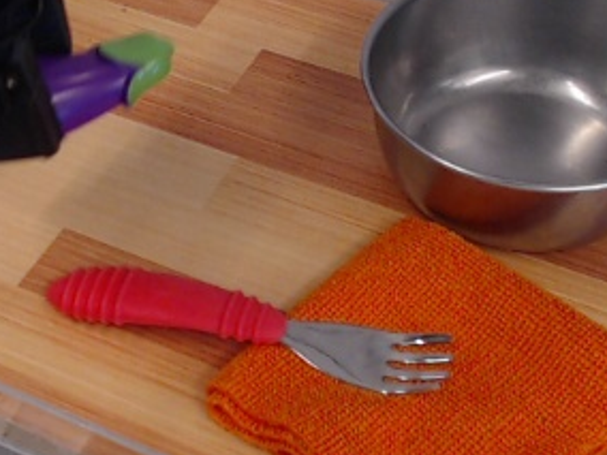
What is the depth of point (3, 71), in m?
0.37
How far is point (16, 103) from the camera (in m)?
0.38
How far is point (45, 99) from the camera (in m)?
0.39
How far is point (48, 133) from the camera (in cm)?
39.5
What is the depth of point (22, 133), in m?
0.40
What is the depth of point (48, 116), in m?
0.39
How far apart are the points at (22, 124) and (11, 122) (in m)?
0.003
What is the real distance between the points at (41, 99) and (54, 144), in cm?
1.9
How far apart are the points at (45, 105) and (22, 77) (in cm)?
2.2
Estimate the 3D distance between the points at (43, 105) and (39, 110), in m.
0.005
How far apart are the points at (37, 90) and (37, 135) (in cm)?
1.6
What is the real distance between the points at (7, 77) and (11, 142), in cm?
3.9
